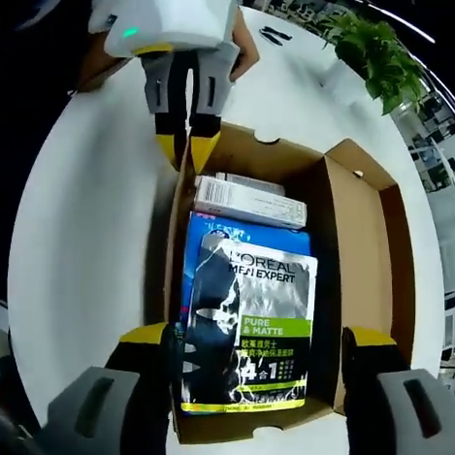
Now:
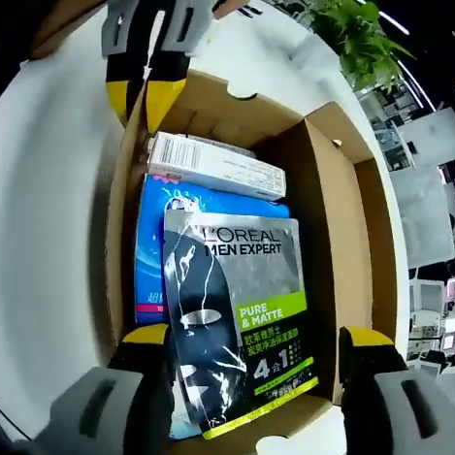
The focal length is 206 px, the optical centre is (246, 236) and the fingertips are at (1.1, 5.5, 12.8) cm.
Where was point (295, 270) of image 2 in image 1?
[305, 300]
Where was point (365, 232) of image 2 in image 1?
[386, 256]
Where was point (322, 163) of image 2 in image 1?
[339, 196]
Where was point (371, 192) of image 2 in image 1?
[394, 218]
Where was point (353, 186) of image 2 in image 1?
[376, 213]
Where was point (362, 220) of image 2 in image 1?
[384, 244]
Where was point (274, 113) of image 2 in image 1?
[296, 153]
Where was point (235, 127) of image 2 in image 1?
[265, 166]
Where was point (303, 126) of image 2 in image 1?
[322, 163]
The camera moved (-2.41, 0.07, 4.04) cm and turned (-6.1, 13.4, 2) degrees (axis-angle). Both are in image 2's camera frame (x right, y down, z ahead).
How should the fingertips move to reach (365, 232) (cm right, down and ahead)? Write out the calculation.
Match in image 1: (386, 256)
Lens distortion: too large to triangulate
Estimated depth ≈ 25.5 cm
Right of the camera ≈ 16.7 cm
Down from the camera ≈ -0.6 cm
From the fingertips = (right, down, depth) - fingertips = (16.7, -0.6, 25.5) - (1.1, 5.5, 12.8) = (15.6, -6.1, 12.7) cm
Would the fingertips close on that exact spot? no
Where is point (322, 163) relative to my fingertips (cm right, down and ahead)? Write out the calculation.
Match in image 1: (339, 196)
Lens distortion: large, but it has little effect on this depth
Without the rotation = (339, 196) rotated by (6.1, -13.4, -2) degrees = (286, 174)
Shift in x = 286 - 322 = -36 px
Pixels from centre = 286 - 246 = 40 px
Depth = (focal length * move right - pixels from centre * move ahead) / shift = (206 * (-2.41) - 40 * 4.04) / (-36) = (-496.46 - 161.6) / (-36) = -658.06 / (-36) = 18.3 cm
Right of the camera ≈ 7.5 cm
Down from the camera ≈ -7.2 cm
From the fingertips = (right, down, depth) - fingertips = (7.5, -7.2, 18.3) - (1.1, 5.5, 12.8) = (6.4, -12.7, 5.5) cm
Would the fingertips close on that exact spot? no
